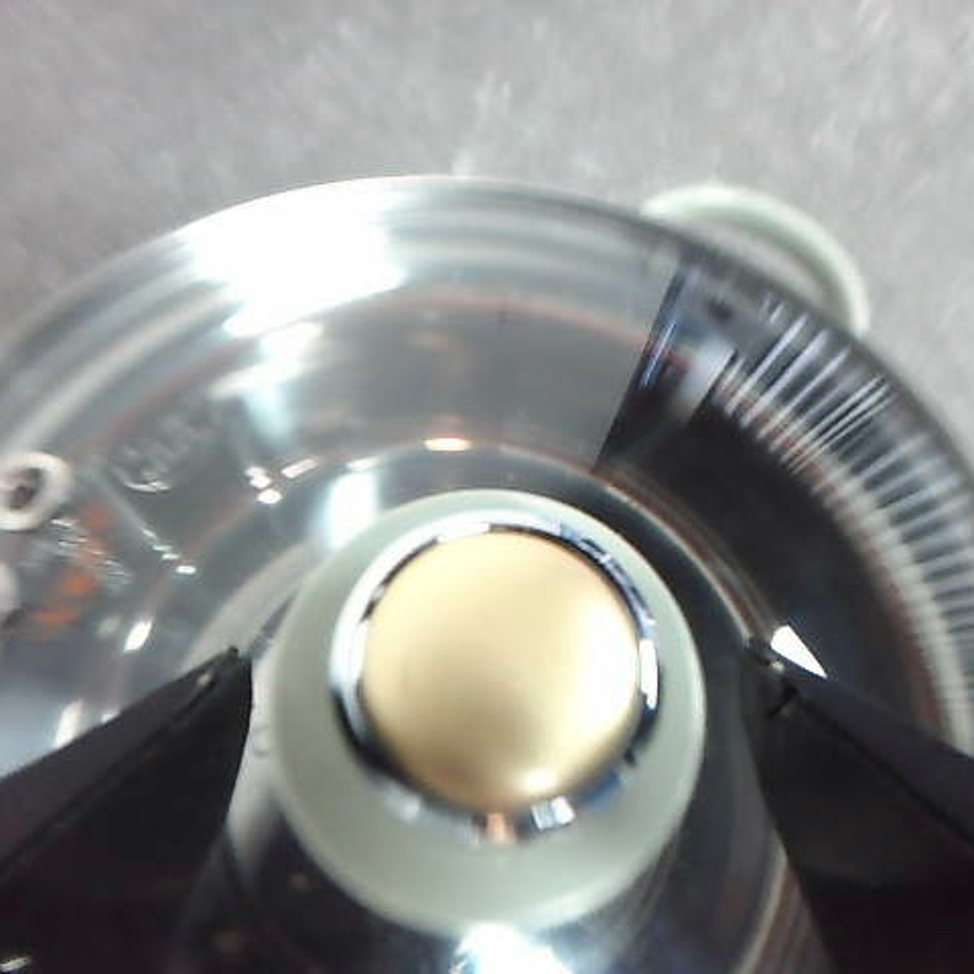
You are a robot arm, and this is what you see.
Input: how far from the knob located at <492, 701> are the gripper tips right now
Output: About 4 mm straight-line.
